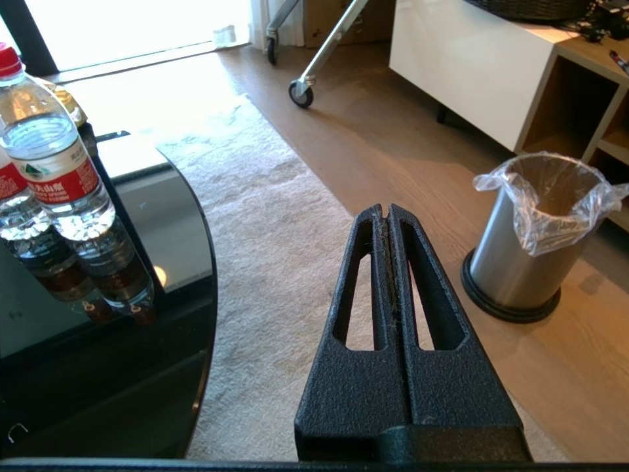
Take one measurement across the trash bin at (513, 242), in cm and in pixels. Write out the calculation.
True size ≈ 36.3 cm
Opposite edges: (475, 302), (570, 158)
Size in pixels = √((570 - 475)² + (302 - 158)²) = 173 px
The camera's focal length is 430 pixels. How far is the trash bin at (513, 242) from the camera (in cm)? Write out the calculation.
Distance from the camera = focal length · true size / size in pixels = 430 · 36.3 / 173 = 90.2 cm
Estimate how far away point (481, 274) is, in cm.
95.9
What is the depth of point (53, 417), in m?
0.35
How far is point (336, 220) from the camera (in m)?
1.14
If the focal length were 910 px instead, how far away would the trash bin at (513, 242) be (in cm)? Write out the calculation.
Distance from the camera = focal length · true size / size in pixels = 910 · 36.3 / 173 = 190.9 cm
